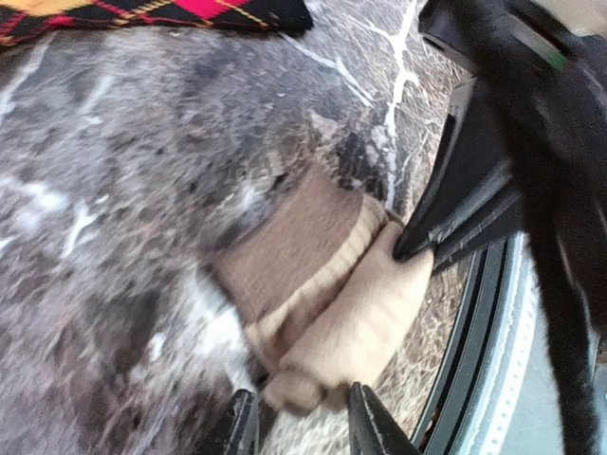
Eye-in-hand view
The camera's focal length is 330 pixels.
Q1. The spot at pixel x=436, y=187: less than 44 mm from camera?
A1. No.

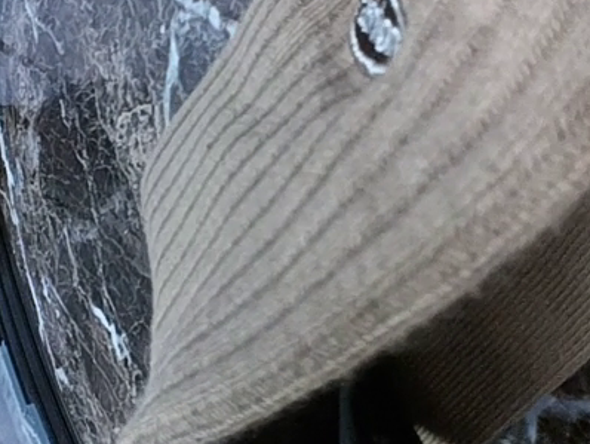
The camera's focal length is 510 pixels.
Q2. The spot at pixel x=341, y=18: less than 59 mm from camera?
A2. No.

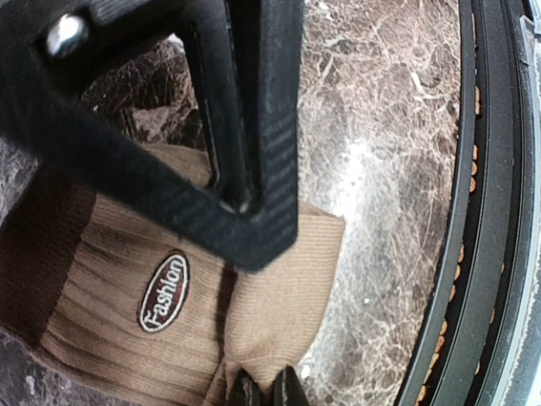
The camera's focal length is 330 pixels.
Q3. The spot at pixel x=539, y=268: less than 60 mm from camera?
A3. No.

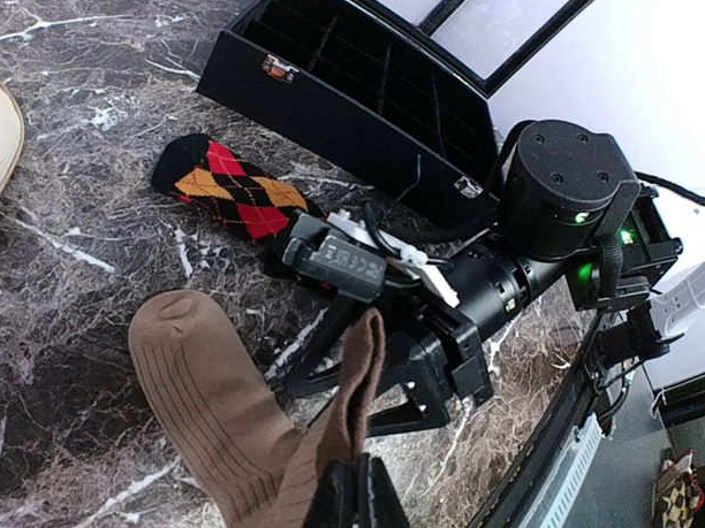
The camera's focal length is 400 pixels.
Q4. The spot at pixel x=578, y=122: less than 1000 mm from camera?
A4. Yes.

